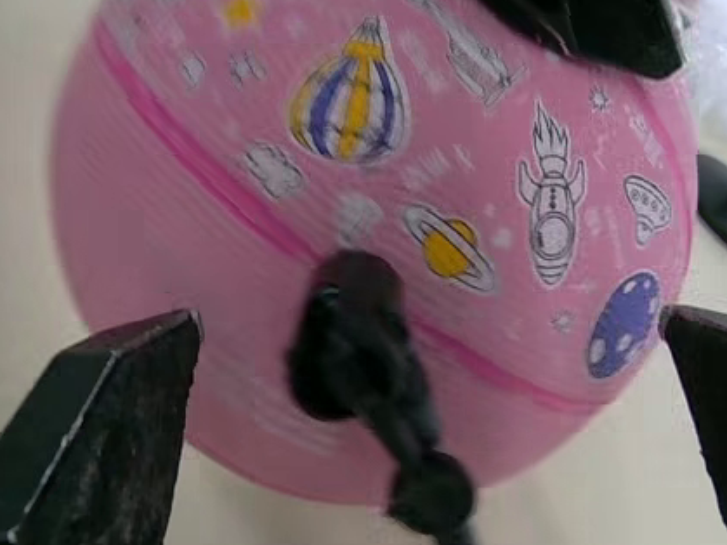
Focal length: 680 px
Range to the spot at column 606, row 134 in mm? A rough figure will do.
approx. 140 mm
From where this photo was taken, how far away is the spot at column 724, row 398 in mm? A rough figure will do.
approx. 84 mm
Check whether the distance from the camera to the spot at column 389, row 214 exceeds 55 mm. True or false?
true
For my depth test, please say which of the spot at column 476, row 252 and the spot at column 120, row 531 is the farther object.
the spot at column 476, row 252
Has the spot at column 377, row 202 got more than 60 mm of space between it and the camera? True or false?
true
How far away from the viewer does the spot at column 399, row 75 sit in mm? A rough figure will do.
approx. 127 mm
